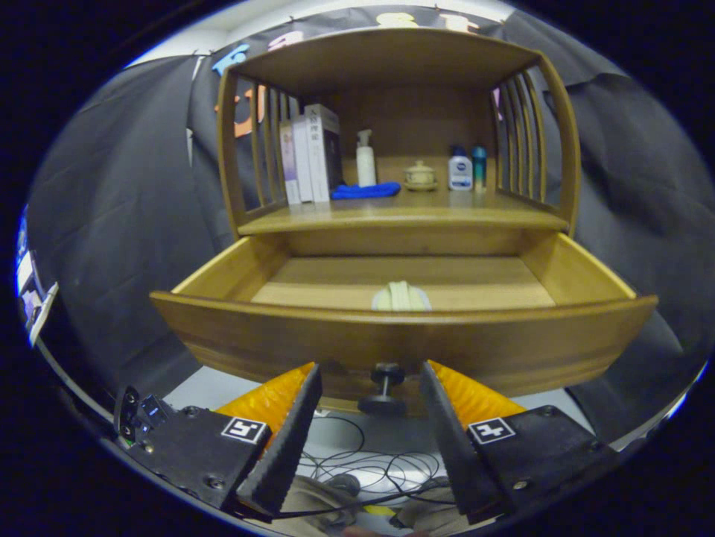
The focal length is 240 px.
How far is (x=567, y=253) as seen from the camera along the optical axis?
0.748 ft

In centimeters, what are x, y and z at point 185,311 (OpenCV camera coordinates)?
(-15.9, 4.4, 17.4)

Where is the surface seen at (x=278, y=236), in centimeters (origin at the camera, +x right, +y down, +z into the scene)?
(-15.5, -7.1, 45.0)

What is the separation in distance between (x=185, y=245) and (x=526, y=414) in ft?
4.078

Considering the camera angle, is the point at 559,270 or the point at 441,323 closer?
the point at 441,323

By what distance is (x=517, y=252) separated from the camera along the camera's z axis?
15.64 inches

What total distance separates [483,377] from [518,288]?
0.816 feet

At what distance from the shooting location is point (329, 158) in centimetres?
49.8

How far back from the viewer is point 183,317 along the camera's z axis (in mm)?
182

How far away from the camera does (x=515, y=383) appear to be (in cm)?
13.6

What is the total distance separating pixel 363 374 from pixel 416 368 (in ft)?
0.130

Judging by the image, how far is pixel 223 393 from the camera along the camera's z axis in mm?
718

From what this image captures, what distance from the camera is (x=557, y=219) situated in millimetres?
260

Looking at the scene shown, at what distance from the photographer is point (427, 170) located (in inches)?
19.87

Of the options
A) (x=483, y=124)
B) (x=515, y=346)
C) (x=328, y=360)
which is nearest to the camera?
(x=515, y=346)

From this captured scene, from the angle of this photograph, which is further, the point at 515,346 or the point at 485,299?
the point at 485,299

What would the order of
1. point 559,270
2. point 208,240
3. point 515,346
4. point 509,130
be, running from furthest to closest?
point 208,240
point 509,130
point 559,270
point 515,346

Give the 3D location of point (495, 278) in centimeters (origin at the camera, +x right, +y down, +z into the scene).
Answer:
(22.8, 1.9, 35.0)

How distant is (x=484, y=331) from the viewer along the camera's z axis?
4.57 inches

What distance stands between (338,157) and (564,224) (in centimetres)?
54.8

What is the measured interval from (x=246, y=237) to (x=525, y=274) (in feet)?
1.590

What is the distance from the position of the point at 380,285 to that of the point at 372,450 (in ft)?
1.468

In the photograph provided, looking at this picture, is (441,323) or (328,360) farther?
(328,360)
